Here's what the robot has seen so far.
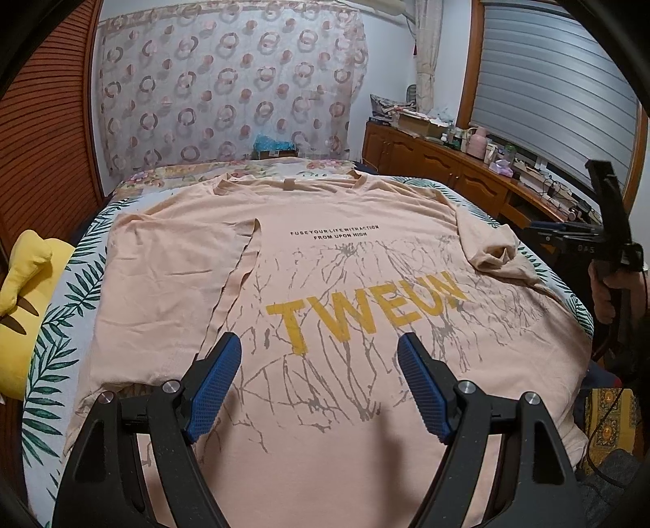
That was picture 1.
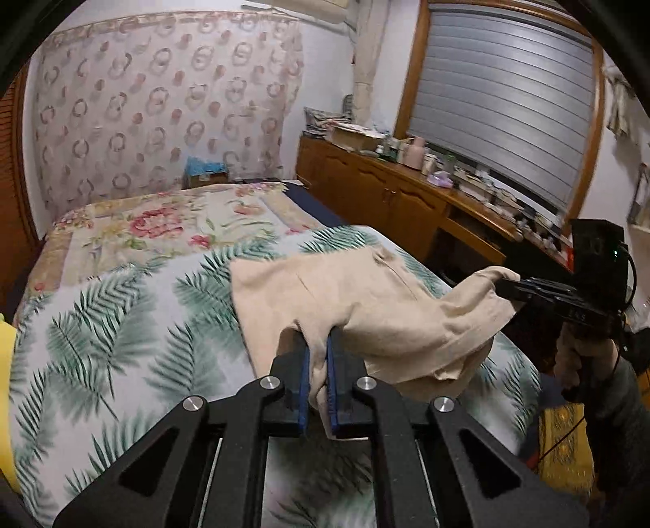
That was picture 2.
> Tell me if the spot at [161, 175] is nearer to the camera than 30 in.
no
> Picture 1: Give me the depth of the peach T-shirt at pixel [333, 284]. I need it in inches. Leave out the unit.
8.1
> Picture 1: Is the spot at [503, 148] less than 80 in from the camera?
yes
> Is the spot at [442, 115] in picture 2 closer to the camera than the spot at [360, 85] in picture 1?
yes
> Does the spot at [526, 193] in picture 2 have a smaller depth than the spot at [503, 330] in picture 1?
no
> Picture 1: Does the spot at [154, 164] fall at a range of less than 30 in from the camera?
no
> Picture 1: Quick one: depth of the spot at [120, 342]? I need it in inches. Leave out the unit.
5.1
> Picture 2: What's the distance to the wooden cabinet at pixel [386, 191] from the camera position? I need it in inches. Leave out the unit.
58.3
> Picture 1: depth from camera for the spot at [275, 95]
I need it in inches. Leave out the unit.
61.9
